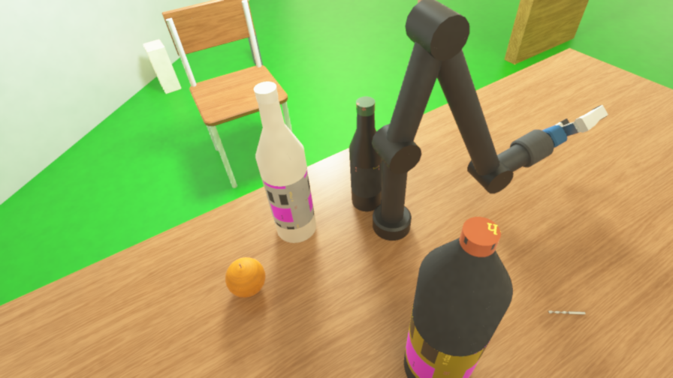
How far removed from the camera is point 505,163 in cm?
66.3

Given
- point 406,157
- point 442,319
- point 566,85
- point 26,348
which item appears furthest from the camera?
point 566,85

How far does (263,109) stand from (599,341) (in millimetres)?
580

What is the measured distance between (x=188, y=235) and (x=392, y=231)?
1.275 feet

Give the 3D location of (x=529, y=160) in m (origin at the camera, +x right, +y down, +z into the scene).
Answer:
(0.345, -0.052, 0.675)

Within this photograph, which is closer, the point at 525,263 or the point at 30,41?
the point at 525,263

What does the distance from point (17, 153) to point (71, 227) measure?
0.649m

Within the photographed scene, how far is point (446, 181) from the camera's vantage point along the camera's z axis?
2.563 ft

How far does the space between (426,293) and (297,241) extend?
1.223 feet

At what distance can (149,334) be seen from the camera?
0.594 meters

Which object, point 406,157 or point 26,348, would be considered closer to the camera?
point 406,157

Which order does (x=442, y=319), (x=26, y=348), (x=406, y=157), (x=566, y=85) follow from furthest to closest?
(x=566, y=85)
(x=26, y=348)
(x=406, y=157)
(x=442, y=319)

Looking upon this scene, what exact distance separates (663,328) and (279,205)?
600 mm

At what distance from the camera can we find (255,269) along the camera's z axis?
603 mm

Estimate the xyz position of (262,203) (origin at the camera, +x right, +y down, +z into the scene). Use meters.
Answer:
(-0.151, 0.030, 0.773)

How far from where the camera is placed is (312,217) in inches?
27.06

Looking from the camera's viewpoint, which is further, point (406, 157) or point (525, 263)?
point (525, 263)

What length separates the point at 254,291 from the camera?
1.974 feet

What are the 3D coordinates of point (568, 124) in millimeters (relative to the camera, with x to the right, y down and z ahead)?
(408, -113, 665)

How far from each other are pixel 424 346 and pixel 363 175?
32.4cm

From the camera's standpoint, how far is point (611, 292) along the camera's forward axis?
1.946 ft

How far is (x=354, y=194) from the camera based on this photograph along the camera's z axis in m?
0.720

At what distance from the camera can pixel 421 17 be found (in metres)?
0.446
